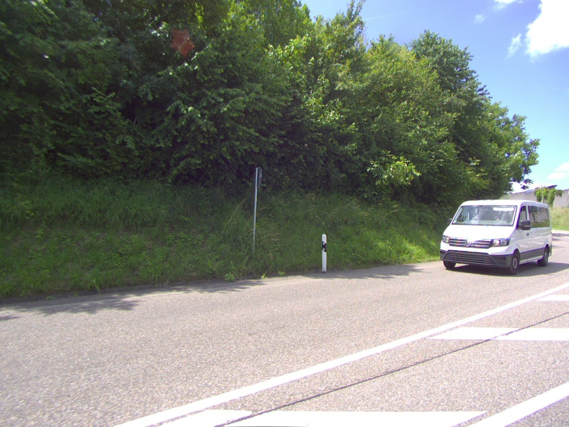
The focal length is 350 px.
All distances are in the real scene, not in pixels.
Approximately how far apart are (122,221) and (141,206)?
63 cm

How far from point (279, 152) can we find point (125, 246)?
728 cm

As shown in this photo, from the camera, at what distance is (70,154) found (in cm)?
895

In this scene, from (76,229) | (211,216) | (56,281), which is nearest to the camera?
(56,281)

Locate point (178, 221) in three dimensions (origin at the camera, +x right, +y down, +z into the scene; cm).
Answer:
(-300, 21, 974)

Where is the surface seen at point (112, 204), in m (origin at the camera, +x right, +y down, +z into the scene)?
(-4.32, -0.23, 8.57)

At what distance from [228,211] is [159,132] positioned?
9.75ft

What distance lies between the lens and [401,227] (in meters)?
16.4

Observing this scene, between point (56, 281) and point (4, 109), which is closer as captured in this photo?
point (56, 281)

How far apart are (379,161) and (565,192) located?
6475 cm

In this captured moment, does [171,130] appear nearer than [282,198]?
Yes

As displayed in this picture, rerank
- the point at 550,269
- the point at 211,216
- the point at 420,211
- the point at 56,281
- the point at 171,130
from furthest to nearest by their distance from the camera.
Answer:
the point at 420,211, the point at 550,269, the point at 211,216, the point at 171,130, the point at 56,281

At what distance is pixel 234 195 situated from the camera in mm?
12320

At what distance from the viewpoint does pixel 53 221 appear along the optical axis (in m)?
7.71

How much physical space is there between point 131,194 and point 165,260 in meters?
2.23

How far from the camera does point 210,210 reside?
10.8 m

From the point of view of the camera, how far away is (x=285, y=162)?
14.5 meters

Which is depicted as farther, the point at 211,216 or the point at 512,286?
the point at 211,216

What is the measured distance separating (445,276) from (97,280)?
877cm

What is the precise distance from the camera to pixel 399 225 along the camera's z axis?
1638 cm

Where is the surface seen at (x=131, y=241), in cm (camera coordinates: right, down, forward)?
(-366, 63, 816)

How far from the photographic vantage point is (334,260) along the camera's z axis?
1153 cm

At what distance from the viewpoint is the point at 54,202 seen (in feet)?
25.2
